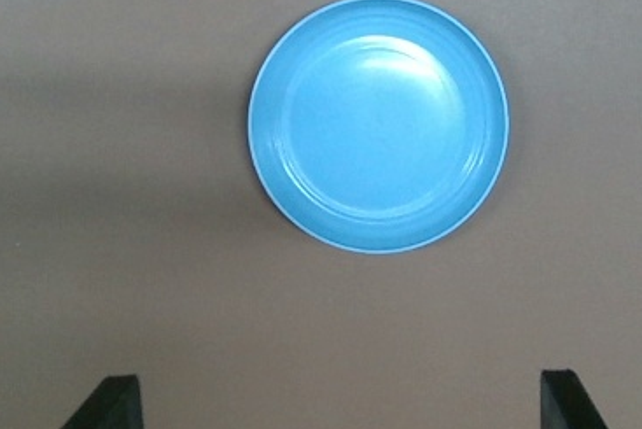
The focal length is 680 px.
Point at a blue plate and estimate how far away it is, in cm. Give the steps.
Location: (378, 125)
Edges: (247, 124), (509, 124)
Apparent span = 509 - 247 = 262 px
Actual span ≈ 20.0 cm
Depth = focal length * actual span / apparent span = 680 * 20.0 / 262 = 51.9 cm
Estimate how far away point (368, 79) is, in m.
0.528
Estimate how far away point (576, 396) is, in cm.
13.3
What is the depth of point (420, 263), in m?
0.557
